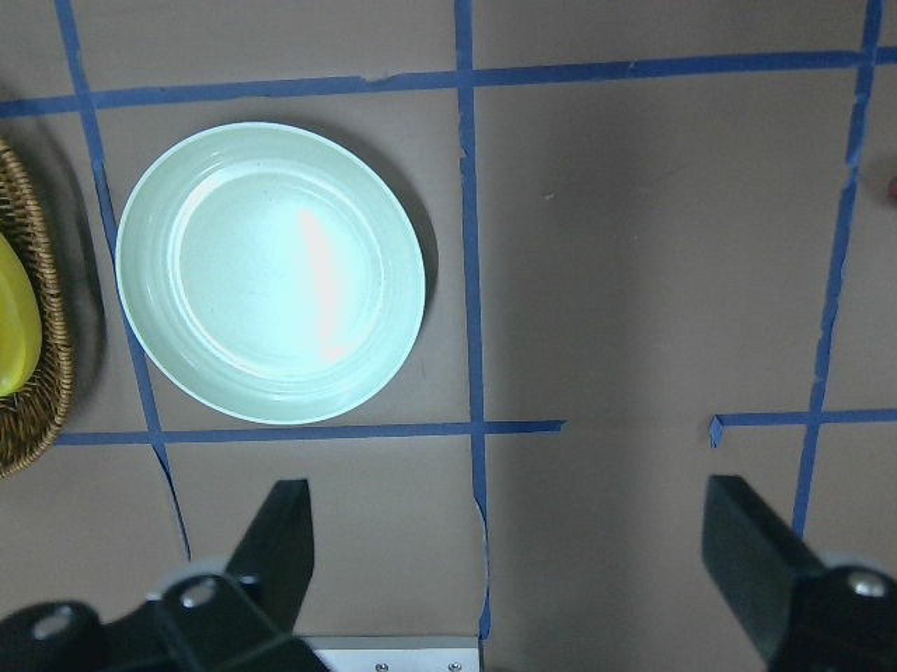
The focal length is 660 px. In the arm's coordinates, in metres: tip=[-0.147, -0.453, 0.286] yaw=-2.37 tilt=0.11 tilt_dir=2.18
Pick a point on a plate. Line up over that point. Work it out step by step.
Plate: at (269, 265)
Spot straight below the gripper: (493, 258)
Gap right in the image ~ -0.148 m
Gap up in the image ~ -0.001 m
Image right, in the arm's axes = (cos(yaw), sin(yaw)) = (cos(-2.37), sin(-2.37)) = (-0.717, -0.697)
Image up, in the arm's axes = (-sin(yaw), cos(yaw)) = (0.697, -0.717)
Move = gap right * image right + gap up * image up = -0.148 * (-0.717, -0.697) + (-0.001) * (0.697, -0.717) = (0.105, 0.104) m
Goal = tip + move = (-0.147, -0.453) + (0.105, 0.104) = (-0.042, -0.349) m
Length of the move = sqrt(0.105**2 + 0.104**2) = 0.148 m
Already lined up (within 0.02 m)? 0.148 >= 0.02, so no
